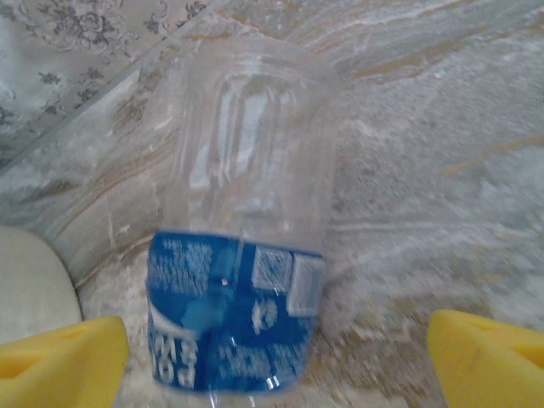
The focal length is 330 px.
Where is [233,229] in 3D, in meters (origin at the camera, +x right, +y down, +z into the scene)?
(-0.013, 0.008, 0.108)

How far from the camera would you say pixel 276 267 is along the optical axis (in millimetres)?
104

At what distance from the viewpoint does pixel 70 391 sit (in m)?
0.070

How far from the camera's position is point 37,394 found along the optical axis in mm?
61

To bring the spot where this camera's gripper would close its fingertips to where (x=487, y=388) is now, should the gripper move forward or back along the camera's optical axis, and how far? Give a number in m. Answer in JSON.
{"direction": "back", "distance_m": 0.024}

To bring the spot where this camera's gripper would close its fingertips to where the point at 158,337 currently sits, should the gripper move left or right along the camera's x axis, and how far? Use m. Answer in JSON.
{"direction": "left", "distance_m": 0.037}

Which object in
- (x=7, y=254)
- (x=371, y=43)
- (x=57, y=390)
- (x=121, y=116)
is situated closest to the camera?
(x=57, y=390)

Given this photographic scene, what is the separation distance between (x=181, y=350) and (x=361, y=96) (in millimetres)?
133

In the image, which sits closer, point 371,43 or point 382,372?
point 382,372

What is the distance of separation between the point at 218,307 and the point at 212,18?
19.3 centimetres

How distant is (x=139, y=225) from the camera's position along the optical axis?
0.656ft

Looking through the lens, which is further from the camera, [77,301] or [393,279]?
[77,301]

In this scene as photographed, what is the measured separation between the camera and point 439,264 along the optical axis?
0.130 meters

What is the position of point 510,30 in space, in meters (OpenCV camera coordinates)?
(0.100, -0.073, 0.139)

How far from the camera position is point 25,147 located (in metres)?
0.281

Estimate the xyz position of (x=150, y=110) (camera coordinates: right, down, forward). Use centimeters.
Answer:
(-8.1, -6.2, 21.9)

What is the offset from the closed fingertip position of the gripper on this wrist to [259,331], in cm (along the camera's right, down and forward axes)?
(-0.5, 0.3, 0.7)

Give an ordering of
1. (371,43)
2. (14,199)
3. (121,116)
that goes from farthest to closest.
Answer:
(14,199) → (121,116) → (371,43)

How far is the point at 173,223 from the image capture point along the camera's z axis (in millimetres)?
117

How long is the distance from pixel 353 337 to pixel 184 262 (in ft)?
0.258

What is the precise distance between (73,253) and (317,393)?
7.01 inches

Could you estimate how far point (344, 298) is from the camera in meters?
0.142

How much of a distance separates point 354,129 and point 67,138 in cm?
21.8

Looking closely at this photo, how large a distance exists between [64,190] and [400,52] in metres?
0.236

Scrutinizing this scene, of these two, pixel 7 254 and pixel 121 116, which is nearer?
pixel 7 254

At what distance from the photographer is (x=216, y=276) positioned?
10.1 cm

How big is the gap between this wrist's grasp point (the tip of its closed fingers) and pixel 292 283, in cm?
1.7
